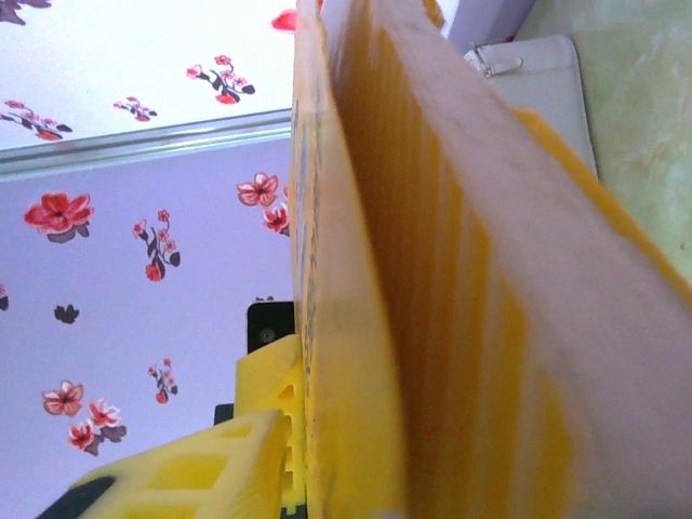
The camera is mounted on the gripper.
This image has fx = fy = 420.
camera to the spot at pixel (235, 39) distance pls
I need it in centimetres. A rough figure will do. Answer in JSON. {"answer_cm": 49}
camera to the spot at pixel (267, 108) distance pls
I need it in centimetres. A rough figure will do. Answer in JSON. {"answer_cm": 65}
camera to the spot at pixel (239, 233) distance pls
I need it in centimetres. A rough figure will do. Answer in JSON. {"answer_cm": 67}
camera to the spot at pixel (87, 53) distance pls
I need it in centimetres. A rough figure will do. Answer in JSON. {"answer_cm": 48}
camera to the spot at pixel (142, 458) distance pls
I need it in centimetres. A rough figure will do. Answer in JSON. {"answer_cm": 7}
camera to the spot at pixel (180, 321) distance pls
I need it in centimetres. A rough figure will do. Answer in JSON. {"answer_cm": 66}
